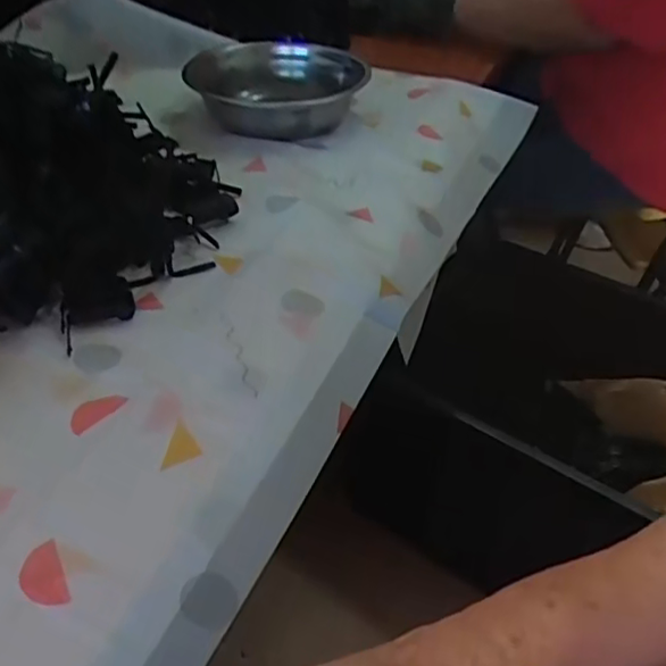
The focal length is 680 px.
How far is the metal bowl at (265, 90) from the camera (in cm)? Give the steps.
Opposite edges: (181, 73), (371, 73)
Physical size ≈ 22.2 cm
Size in pixels = 371 - 181 = 190 px
Depth = focal length · physical size / size in pixels = 680 · 22.2 / 190 = 79.5 cm
